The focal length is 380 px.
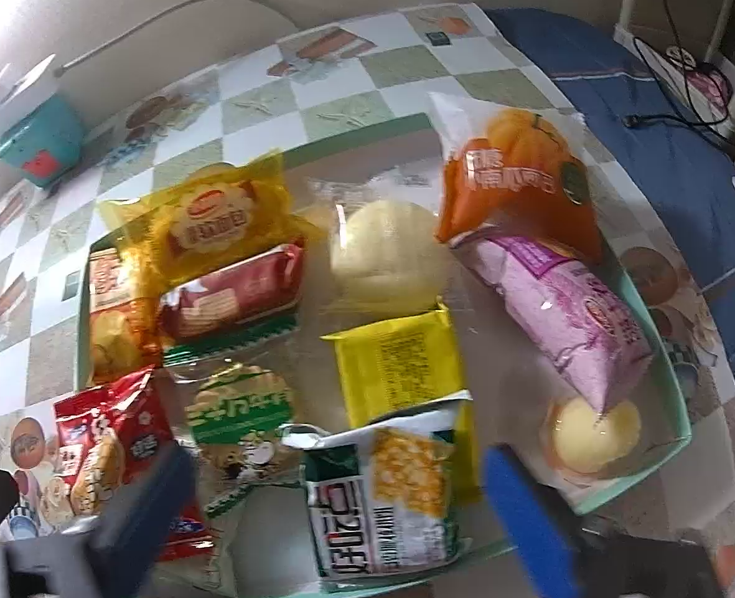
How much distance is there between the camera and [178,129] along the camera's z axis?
30.5 cm

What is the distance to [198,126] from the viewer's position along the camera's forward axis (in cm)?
30.1

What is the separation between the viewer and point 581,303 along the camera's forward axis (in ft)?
0.451

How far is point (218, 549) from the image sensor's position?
13.5 centimetres

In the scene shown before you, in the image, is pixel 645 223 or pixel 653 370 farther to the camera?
pixel 645 223

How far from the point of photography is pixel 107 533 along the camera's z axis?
56 mm

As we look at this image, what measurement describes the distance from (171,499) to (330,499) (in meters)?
0.059

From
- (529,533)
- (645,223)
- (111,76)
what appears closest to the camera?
(529,533)

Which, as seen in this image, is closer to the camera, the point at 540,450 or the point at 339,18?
the point at 540,450

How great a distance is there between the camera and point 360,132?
0.734ft

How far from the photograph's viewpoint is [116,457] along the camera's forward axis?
0.125 m

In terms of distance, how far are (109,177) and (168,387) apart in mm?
253

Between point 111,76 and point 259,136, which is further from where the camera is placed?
point 111,76

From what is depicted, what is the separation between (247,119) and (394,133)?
0.467 feet

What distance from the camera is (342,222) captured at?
178 mm

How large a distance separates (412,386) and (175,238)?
131mm

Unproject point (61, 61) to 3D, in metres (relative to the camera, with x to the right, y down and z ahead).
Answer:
(-0.311, -0.268, 0.249)

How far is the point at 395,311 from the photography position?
171 mm

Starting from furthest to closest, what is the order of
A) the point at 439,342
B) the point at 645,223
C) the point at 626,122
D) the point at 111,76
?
the point at 111,76 > the point at 626,122 > the point at 645,223 > the point at 439,342

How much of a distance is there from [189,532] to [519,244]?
0.619ft

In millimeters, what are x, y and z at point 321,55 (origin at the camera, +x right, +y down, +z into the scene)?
(-39, -240, 318)

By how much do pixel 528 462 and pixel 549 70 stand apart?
341mm

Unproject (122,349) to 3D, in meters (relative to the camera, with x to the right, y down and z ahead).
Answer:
(-0.124, 0.023, 0.164)
